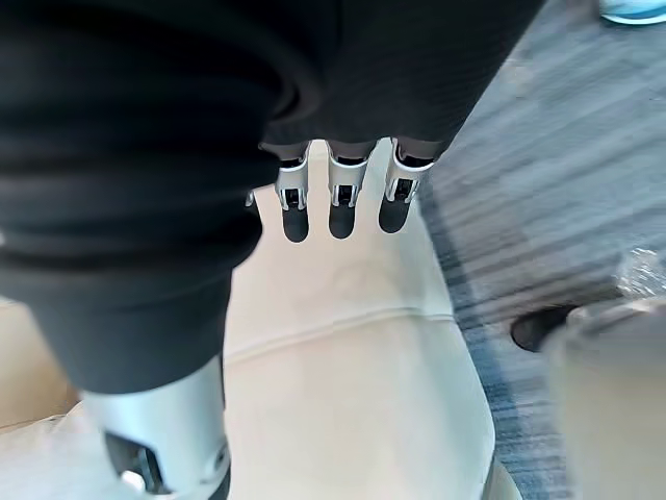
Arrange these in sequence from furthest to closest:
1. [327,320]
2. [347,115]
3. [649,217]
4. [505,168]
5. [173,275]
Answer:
[505,168] > [649,217] > [327,320] > [347,115] > [173,275]

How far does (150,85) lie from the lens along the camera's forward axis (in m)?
0.040

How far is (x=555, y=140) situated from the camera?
534 mm

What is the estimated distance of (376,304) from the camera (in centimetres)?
32.0

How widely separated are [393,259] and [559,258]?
13.29 inches

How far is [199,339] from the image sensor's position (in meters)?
0.061

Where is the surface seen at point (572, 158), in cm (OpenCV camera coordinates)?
(40.8, -17.3, 51.8)

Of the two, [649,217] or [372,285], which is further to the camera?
[649,217]

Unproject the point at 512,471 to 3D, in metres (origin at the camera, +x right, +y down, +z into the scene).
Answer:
(0.306, 0.339, 0.513)

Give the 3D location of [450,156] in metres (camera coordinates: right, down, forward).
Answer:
(0.248, -0.213, 0.626)

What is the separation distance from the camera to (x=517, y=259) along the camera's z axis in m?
0.548

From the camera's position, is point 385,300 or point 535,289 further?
point 535,289

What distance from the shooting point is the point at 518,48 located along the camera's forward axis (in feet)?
1.901

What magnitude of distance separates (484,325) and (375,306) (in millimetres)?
345

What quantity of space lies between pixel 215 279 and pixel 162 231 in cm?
1.4

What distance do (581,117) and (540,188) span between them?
12.7 centimetres

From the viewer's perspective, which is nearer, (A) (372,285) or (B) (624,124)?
(A) (372,285)

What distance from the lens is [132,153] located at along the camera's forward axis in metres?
0.043

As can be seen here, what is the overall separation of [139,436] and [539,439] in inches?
24.74

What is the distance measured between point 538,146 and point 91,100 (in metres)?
0.671

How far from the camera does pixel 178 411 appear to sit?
0.209 ft

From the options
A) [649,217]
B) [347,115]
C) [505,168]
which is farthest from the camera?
[505,168]

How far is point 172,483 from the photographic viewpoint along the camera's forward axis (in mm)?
69
